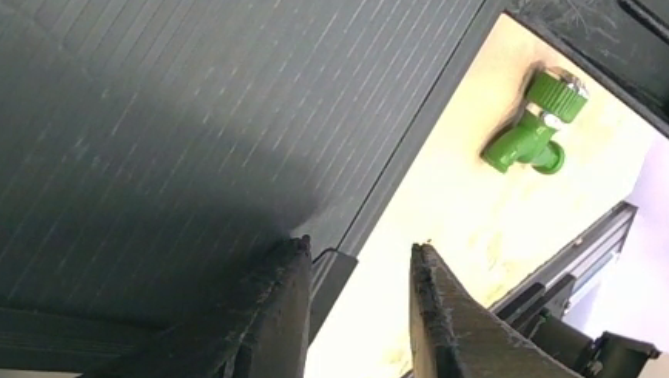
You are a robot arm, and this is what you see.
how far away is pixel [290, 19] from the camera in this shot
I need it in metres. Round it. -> Somewhere near 0.12 m.
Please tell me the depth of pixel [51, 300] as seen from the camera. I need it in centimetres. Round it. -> Roughly 11 cm.
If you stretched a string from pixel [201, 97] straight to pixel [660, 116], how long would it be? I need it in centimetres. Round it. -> Approximately 16 cm.
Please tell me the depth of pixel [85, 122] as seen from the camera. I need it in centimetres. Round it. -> Its depth is about 10 cm.
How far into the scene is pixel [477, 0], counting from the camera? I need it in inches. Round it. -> Its depth is about 6 in.
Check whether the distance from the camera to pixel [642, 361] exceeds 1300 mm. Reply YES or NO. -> NO.
